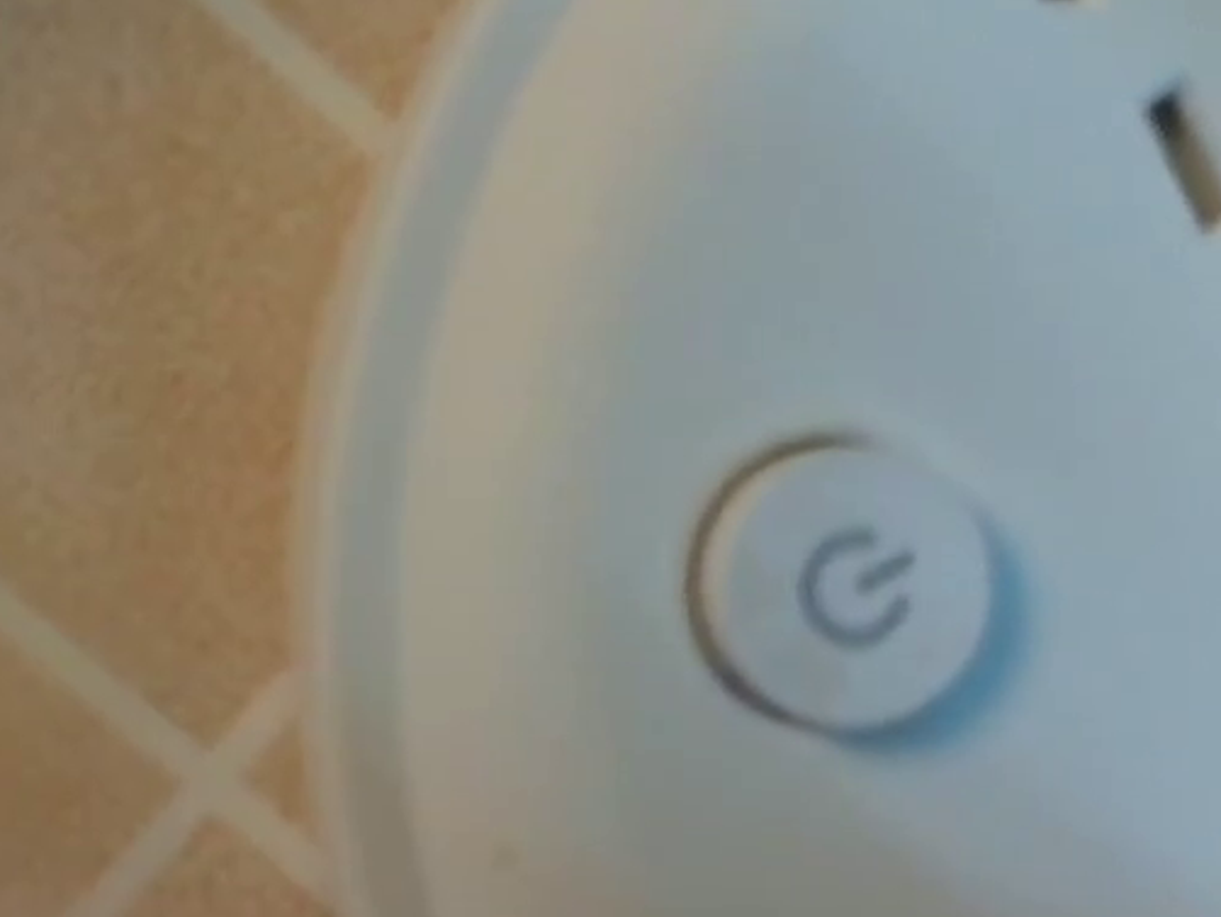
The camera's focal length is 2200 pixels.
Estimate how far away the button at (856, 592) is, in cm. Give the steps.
Actual span ≈ 1.6 cm
Endpoints: (698, 540), (984, 635)
Apparent span = √((984 − 698)² + (635 − 540)²) = 301 px
Depth = focal length × actual span / apparent span = 2200 × 1.6 / 301 = 11.7 cm
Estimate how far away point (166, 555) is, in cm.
13.5
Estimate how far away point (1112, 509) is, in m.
0.111
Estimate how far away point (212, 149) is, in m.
0.133
